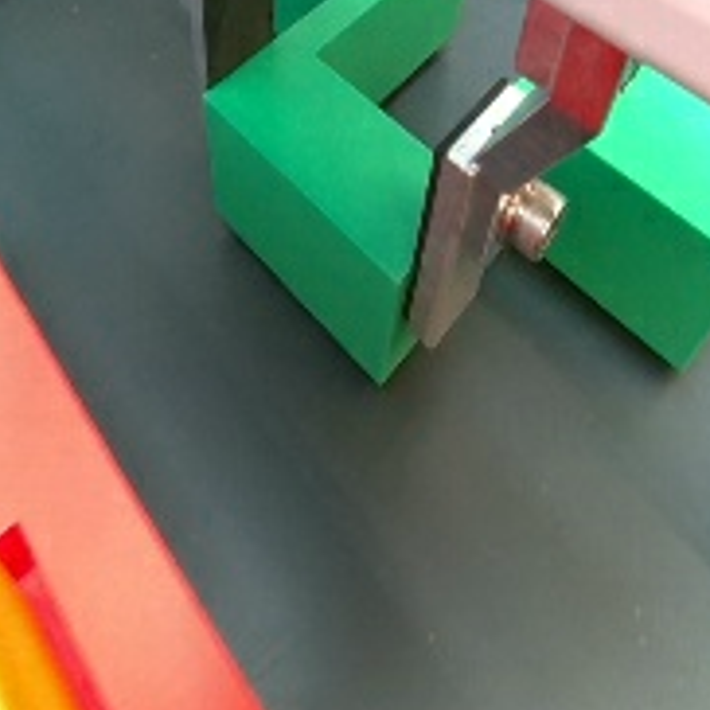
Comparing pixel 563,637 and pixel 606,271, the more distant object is pixel 606,271.
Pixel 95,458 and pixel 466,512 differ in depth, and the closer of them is pixel 95,458.
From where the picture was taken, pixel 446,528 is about 13.8 centimeters away.
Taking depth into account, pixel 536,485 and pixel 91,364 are 10.9 centimeters apart.
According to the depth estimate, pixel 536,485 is 14.5 centimeters from the camera.
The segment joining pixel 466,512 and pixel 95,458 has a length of 8.6 centimeters.
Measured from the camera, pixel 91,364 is 14.7 centimeters away.
